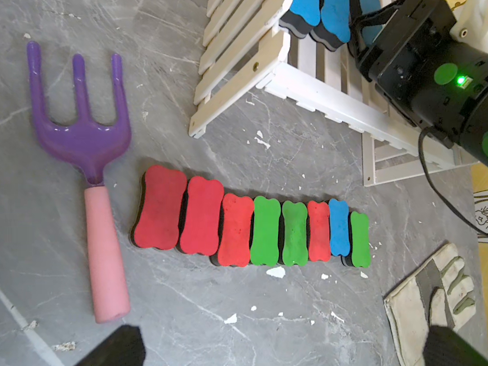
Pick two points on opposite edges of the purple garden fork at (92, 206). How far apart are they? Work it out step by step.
Physical size: about 20.7 cm
Edge pixels: (73, 58), (107, 321)
Apparent size = sqrt((107 - 73)^2 + (321 - 58)^2) = 265 px
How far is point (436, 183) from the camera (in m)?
0.619
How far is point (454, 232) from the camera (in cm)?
62.7
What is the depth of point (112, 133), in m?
0.277
